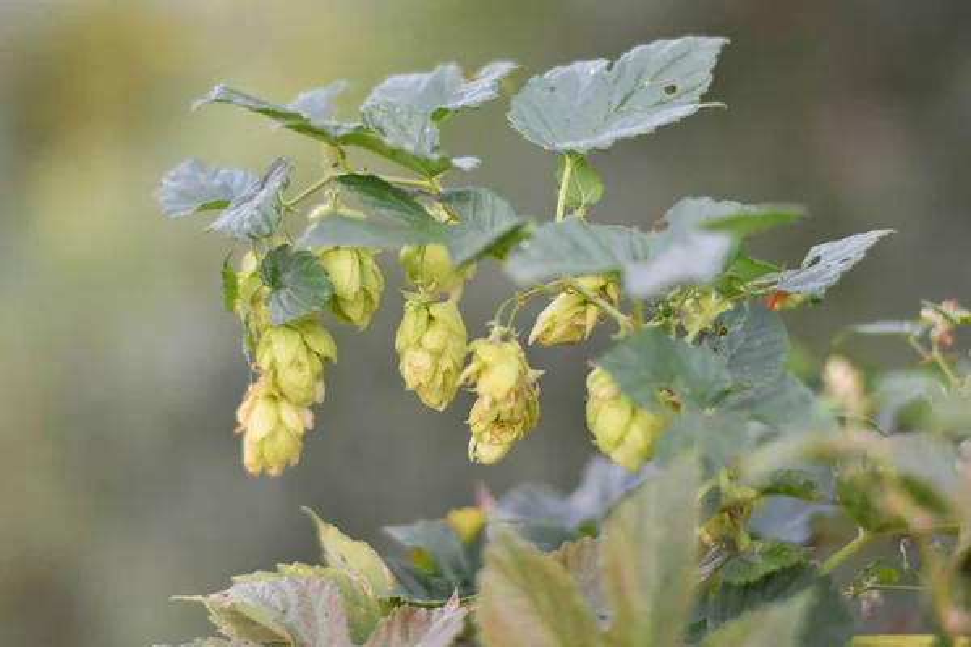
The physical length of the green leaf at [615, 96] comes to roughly 6.5cm.
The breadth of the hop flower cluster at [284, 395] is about 2.4cm.
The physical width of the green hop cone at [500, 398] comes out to 2.4cm.
